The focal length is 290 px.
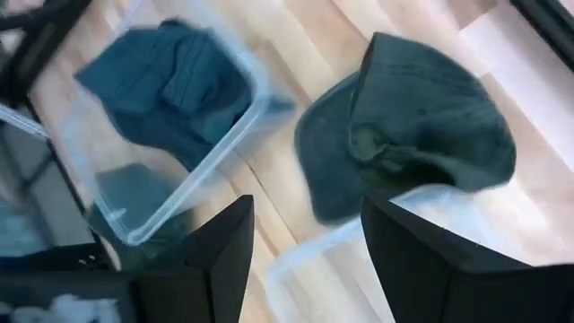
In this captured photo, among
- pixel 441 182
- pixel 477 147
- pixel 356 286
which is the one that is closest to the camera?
pixel 441 182

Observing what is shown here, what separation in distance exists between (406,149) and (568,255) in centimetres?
19.5

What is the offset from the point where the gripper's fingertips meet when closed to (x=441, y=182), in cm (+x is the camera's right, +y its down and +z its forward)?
(11.9, 0.0, 13.3)

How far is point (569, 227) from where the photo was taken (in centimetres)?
29.2

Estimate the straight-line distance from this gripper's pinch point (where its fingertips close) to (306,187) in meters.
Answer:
0.291

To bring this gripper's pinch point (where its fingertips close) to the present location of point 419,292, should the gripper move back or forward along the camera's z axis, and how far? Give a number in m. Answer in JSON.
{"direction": "back", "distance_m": 0.039}

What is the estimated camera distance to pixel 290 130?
1.322 ft

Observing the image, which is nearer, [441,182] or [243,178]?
[441,182]

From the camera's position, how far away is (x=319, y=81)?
1.253ft

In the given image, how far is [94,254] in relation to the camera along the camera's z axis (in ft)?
1.903

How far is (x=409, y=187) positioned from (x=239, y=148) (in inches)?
9.87

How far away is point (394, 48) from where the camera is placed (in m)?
0.308

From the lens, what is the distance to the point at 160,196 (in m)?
0.452

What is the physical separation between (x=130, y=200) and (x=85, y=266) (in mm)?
297

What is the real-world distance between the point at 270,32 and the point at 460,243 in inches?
15.54

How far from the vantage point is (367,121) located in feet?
1.123

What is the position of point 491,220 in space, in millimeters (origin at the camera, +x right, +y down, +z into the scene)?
(227, 65, 317)

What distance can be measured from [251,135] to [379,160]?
18.9cm

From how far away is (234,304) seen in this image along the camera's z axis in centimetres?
8.0

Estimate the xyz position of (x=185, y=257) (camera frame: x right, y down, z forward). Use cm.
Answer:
(-2.1, 2.0, 6.0)

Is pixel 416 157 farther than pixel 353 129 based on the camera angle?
No

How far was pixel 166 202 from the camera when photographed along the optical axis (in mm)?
311

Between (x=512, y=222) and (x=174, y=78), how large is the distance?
1.309 feet

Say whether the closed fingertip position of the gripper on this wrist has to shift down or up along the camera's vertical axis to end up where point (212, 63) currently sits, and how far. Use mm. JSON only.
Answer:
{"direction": "up", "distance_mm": 120}

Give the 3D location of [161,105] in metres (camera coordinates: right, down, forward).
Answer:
(-0.158, -0.071, 0.370)

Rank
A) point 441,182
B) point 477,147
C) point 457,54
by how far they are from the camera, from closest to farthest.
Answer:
point 441,182, point 477,147, point 457,54

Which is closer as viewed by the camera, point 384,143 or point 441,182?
point 441,182
